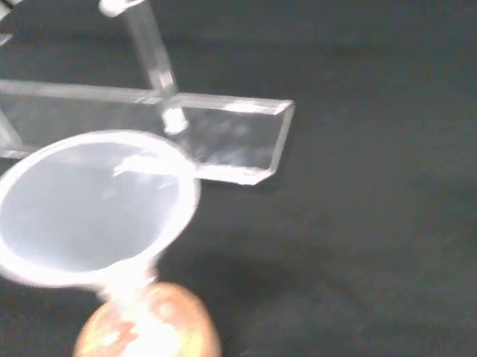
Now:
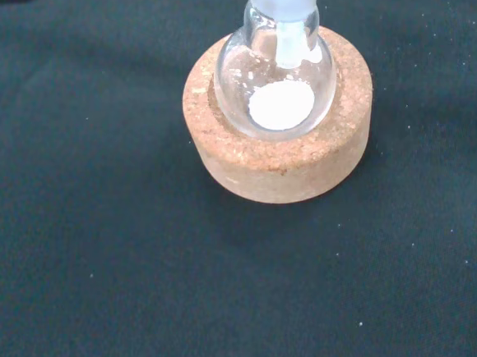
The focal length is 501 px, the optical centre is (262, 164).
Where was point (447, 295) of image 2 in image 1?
out of view
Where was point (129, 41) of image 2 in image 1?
[38, 297]
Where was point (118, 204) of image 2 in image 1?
out of view
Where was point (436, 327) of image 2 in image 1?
out of view
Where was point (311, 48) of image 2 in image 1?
[148, 329]
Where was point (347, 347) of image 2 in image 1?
out of view
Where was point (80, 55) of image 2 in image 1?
[0, 313]
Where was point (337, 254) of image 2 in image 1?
out of view
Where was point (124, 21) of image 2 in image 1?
hidden
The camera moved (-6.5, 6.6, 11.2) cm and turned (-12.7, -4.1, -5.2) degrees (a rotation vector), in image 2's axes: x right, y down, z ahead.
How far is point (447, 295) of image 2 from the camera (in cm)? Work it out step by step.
In image 1: out of view, so can't triangulate
Depth ≈ 18.5 cm
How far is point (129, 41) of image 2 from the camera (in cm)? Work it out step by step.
In image 1: (38, 297)
Lens distortion: small
With the camera's turn undone = (38, 297) rotated by (12.7, 4.1, 5.2) degrees = (80, 163)
Disparity in y = 163 - 41 = 122 px
Pixels from centre = 163 - 164 = -1 px
Depth = (focal length * move down - pixels from centre * move ahead) / disparity = (501 * 6.6 - (-1) * 11.2) / 122 = (3306.6 - (-11.2)) / 122 = 3317.8 / 122 = 27.2 cm
